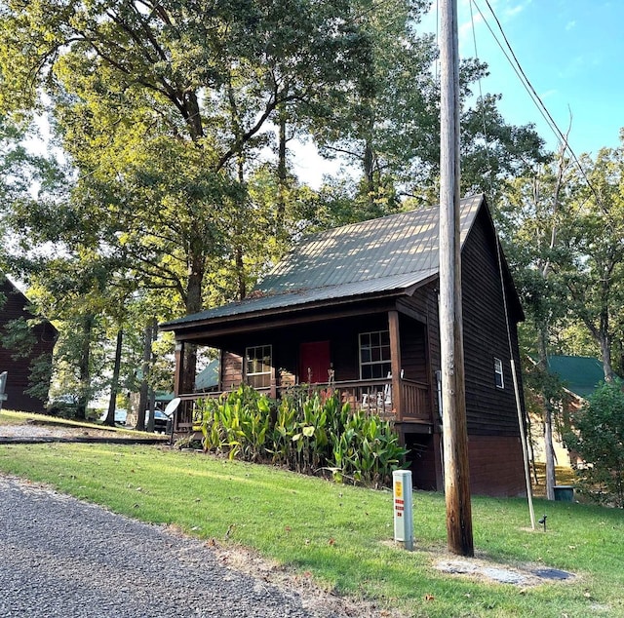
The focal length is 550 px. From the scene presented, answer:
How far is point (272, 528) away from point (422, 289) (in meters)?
8.11

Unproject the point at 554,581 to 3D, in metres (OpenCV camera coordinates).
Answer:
(2.22, 2.50, 5.00)

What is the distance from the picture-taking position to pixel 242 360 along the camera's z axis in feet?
53.5

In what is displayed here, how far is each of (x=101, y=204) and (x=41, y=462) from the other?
1033cm

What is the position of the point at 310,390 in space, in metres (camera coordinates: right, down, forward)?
(-0.03, 1.87, 12.52)

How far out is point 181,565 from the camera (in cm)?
465

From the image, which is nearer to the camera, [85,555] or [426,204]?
[85,555]

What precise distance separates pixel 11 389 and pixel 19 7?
18573 millimetres

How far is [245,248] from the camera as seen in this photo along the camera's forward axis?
21.4m

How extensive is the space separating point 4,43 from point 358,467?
18100mm

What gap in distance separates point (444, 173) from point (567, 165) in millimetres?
24357

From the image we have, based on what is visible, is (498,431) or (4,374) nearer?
(4,374)

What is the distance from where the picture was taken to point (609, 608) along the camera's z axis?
4.33 m

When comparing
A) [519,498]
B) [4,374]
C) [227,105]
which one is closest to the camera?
[4,374]

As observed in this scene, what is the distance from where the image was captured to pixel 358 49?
18.2 m

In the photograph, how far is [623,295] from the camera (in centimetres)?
3041

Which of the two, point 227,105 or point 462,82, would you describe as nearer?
point 227,105

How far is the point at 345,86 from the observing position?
20422 millimetres

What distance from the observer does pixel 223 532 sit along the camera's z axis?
564 centimetres

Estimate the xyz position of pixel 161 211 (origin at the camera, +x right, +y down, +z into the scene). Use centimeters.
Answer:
(-506, -329, 1831)

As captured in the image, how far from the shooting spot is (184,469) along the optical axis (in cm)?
959

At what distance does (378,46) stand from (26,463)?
80.4ft

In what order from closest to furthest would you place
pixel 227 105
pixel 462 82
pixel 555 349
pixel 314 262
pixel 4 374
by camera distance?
1. pixel 4 374
2. pixel 314 262
3. pixel 227 105
4. pixel 462 82
5. pixel 555 349
